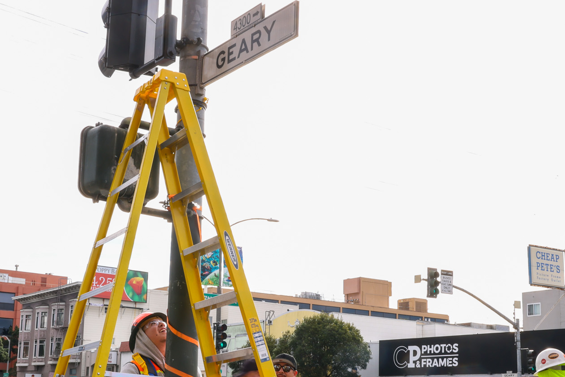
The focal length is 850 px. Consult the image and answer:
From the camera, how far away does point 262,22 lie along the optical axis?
16.0ft

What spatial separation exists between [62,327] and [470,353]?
3648 cm

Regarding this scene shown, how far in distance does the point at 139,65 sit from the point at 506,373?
44235 millimetres

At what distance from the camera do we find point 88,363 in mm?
4641

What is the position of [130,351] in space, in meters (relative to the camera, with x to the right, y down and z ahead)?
(-0.93, 0.99, 5.07)

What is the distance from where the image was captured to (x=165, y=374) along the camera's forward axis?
4877 millimetres

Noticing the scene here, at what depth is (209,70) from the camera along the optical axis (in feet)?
17.4

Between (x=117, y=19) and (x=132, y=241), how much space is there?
1.79 meters

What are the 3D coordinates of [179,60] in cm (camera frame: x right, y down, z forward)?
(-66, -82, 547)

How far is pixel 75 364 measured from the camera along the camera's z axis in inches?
185

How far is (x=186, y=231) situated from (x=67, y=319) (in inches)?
2716

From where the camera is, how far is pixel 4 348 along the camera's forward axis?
6930cm

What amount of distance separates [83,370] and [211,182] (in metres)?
1.23

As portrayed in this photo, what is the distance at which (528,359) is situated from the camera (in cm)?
4050

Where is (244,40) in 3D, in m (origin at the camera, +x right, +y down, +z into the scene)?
(-0.23, -0.86, 5.01)

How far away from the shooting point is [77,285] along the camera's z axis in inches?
2753

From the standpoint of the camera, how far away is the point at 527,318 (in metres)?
63.7

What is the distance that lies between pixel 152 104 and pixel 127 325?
196 ft
